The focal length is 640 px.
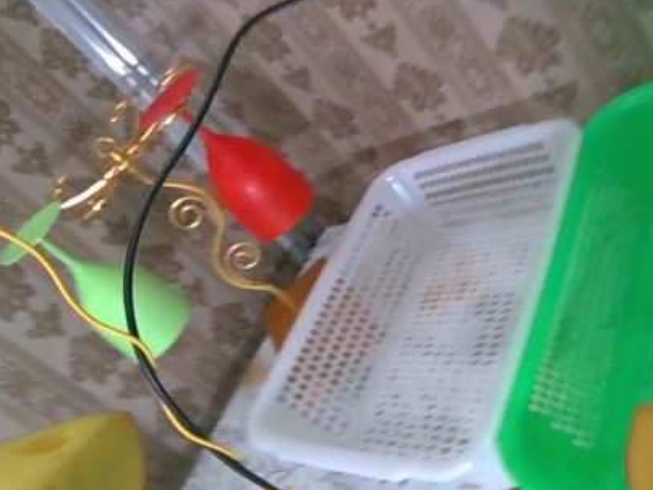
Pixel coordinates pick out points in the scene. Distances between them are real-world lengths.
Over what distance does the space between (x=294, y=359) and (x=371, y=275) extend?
0.13 metres

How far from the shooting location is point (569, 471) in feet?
1.35

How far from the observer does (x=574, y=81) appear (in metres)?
0.60

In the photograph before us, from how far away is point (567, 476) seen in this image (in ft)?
1.31

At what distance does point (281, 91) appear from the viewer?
2.632 feet

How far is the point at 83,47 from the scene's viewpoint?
83.4cm

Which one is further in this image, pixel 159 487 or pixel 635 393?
pixel 159 487

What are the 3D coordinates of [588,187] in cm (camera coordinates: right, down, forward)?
(22.1, -4.8, 51.6)

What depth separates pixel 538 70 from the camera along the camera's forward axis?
608 millimetres

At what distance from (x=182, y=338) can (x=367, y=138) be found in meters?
0.37

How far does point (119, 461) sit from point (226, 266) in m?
0.66

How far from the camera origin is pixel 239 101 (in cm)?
85.6

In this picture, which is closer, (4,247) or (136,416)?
(4,247)

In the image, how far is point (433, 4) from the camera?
1.970ft

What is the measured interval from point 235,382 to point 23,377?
0.28 m

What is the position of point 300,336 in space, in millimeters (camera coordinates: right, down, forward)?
(-24, 88, 630)

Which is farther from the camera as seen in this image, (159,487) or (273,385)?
(159,487)
